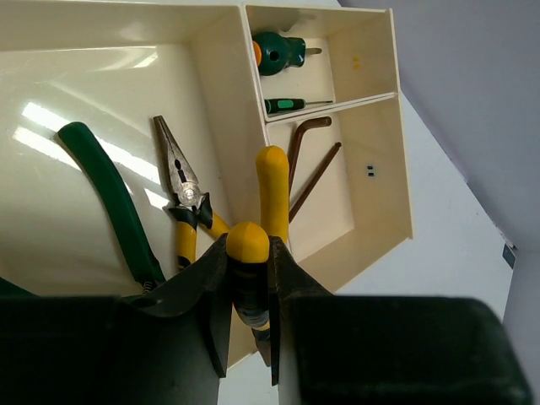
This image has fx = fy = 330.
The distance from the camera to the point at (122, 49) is 22.6 cm.
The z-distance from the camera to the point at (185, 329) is 6.0 cm.
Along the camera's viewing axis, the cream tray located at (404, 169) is 33.1 cm out.
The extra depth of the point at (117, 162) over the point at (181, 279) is 13.7 cm.
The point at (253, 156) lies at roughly 23.7 cm from the camera.
